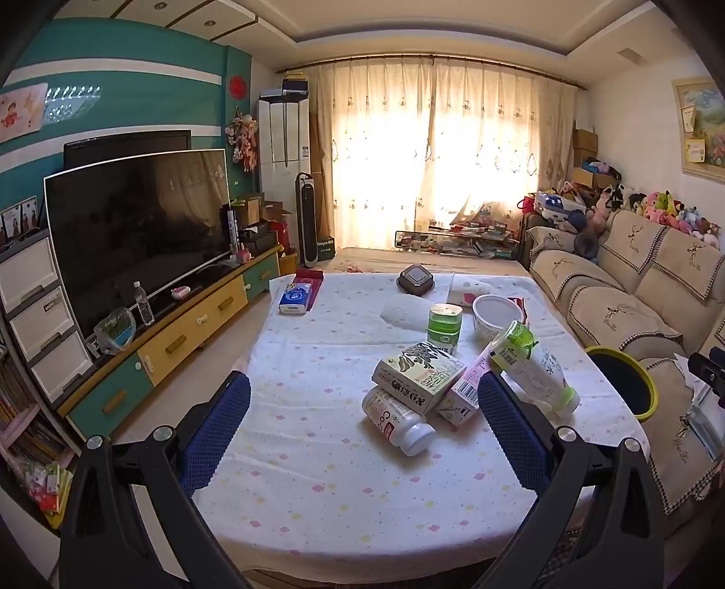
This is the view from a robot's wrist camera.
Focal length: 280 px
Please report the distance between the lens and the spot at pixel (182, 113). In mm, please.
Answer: 1455
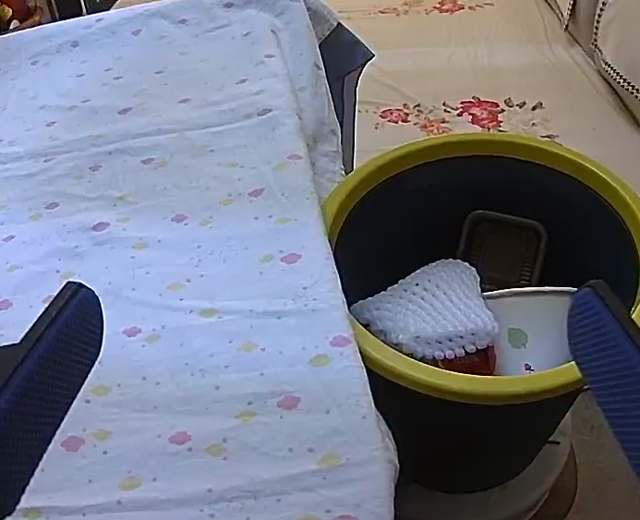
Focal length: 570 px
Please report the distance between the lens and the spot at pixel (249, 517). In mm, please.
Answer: 204
